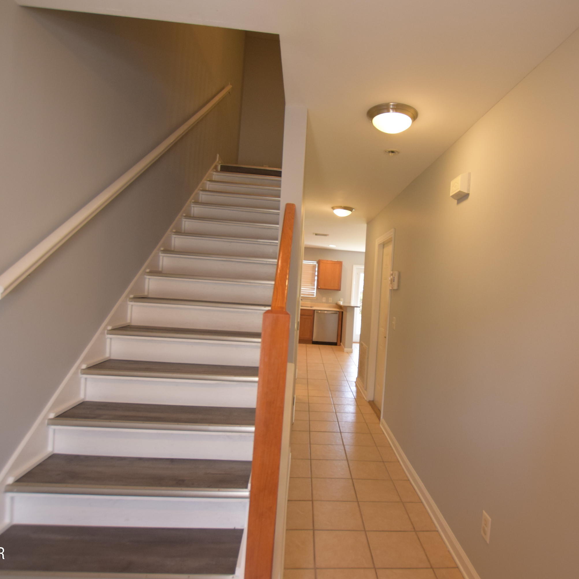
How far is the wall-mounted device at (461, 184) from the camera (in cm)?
219.6
